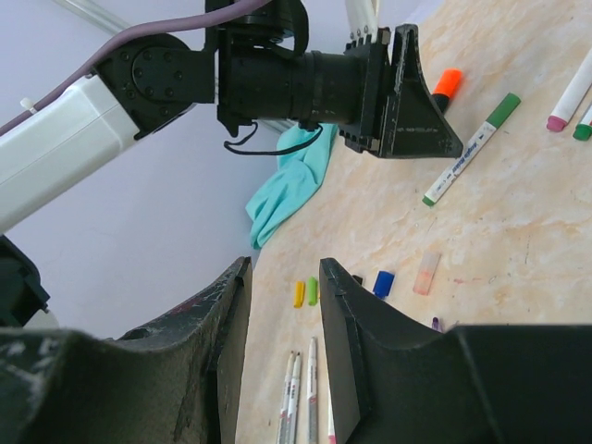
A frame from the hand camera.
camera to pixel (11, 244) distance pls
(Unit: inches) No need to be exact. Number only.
13
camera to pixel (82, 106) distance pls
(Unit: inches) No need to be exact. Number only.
10
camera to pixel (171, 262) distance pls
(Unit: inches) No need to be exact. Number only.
31
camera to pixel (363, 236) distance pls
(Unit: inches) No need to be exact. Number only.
18
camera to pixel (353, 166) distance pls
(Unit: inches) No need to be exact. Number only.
23
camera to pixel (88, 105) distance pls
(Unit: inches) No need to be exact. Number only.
10
